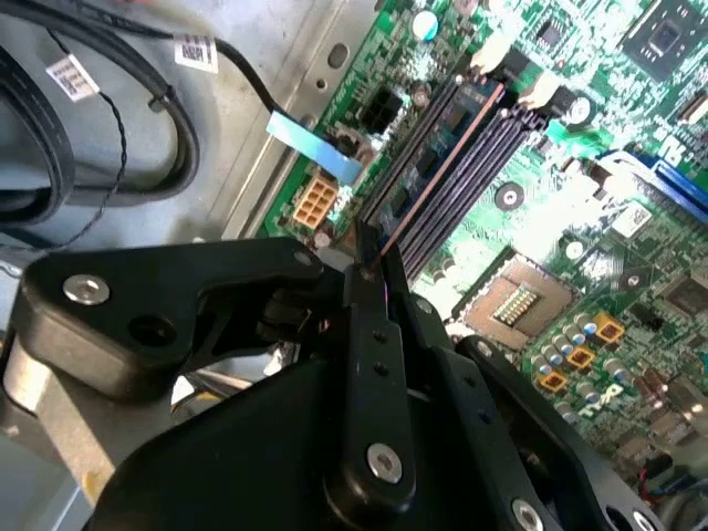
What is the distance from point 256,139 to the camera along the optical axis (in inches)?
6.94

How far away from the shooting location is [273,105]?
149 millimetres

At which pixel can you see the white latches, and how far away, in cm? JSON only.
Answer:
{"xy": [541, 94], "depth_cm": 14.0}

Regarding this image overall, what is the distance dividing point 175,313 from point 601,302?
0.194 m

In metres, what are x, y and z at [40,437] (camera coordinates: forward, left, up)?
(0.073, 0.053, -0.029)

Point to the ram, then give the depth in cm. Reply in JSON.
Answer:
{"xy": [436, 178], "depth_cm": 16.5}

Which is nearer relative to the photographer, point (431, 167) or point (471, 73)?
point (471, 73)

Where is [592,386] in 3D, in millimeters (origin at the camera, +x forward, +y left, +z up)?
(224, -124, -63)

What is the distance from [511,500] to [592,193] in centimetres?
14.8

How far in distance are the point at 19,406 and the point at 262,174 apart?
12.6 centimetres

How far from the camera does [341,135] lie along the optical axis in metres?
0.158

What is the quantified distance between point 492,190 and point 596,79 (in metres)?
0.052

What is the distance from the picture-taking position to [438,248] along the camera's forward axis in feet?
0.593

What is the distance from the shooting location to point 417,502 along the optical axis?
0.212 ft

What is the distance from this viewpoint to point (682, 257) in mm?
191

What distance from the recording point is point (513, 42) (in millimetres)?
148

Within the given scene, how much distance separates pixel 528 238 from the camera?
0.608 feet

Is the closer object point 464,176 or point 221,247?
point 221,247

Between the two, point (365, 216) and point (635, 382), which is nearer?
point (365, 216)
